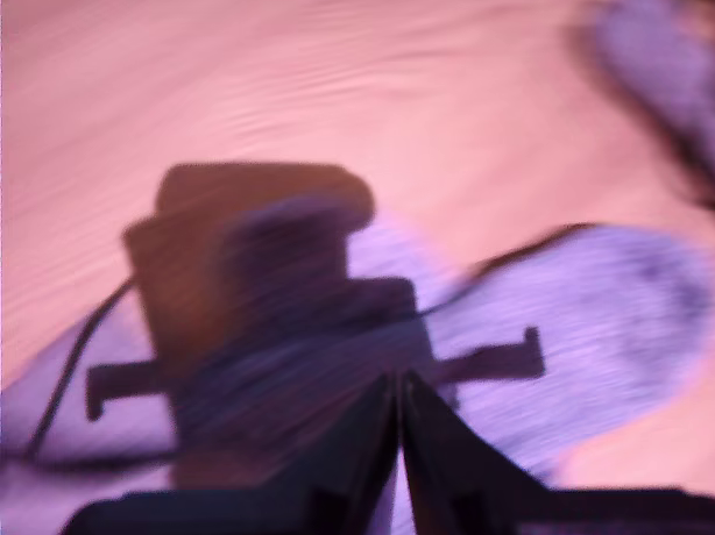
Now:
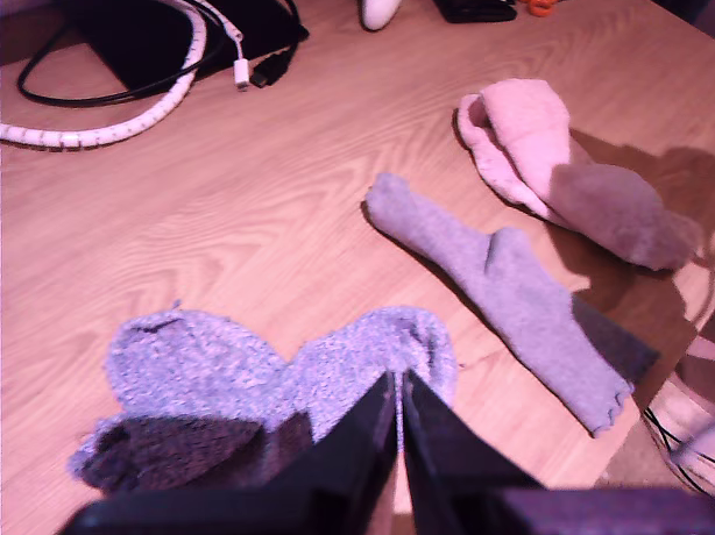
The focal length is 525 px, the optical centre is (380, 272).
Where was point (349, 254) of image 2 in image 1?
[563, 119]
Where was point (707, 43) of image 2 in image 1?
out of view
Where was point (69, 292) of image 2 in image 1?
[166, 146]
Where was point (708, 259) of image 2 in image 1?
out of view
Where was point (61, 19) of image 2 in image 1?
out of view
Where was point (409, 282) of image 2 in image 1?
[650, 175]
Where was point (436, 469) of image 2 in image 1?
on the gripper
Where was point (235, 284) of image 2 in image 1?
[392, 155]
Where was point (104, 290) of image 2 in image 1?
[213, 147]
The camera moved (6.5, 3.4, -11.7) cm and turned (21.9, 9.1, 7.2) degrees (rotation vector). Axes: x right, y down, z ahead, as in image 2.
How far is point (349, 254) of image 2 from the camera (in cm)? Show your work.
Same point in image 1: (563, 119)
Lens distortion: small
Without the rotation = (563, 119) rotated by (-21.9, -9.1, -7.2) degrees = (461, 311)
Shift in x = 461 - 349 = 112 px
Pixels from centre = 461 - 380 = 81 px
Depth = (focal length * move right - pixels from centre * move ahead) / shift = (525 * 6.5 - 81 * (-11.7)) / 112 = (3412.5 - (-947.7)) / 112 = 4360.2 / 112 = 38.9 cm
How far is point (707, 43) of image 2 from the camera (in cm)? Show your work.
Same point in image 1: out of view, so can't triangulate
Depth ≈ 66.1 cm
